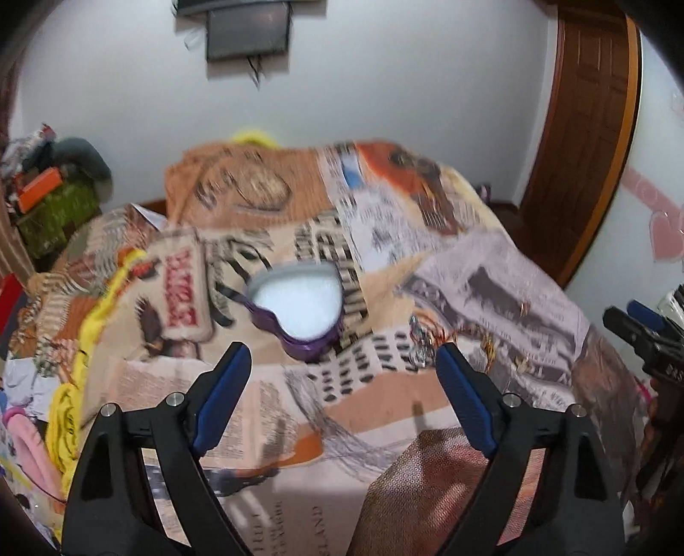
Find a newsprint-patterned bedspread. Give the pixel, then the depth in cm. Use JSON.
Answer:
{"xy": [299, 428], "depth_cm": 17.2}

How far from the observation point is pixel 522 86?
1.191 metres

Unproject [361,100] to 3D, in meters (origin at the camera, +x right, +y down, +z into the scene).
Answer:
(0.101, -0.942, 1.190)

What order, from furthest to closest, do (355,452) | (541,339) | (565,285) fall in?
(565,285) > (541,339) > (355,452)

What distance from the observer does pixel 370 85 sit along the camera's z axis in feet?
3.733

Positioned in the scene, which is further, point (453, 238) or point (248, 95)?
point (248, 95)

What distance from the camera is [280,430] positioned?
0.174 metres

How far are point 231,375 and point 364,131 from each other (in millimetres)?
1503

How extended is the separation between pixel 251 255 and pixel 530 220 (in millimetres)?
2160

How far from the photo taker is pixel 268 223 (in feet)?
1.687

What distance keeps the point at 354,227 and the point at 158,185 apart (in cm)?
139.8

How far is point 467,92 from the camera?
1.223 m

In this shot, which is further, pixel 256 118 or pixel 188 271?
pixel 256 118

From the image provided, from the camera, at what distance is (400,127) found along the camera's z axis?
4.388 ft

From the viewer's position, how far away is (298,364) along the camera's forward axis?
0.235 m

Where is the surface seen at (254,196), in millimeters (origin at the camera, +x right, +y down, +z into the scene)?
(-192, -172, 530)

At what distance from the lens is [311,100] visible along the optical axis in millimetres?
1137

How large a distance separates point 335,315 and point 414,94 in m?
1.506
